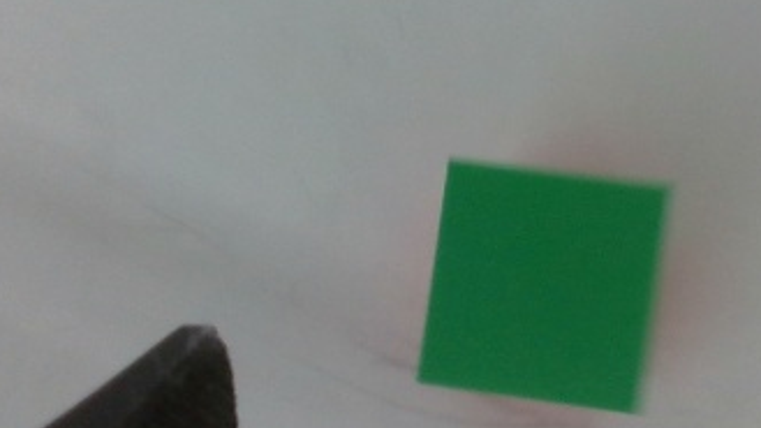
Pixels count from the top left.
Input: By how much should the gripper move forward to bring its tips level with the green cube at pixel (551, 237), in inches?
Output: ~4.3 in
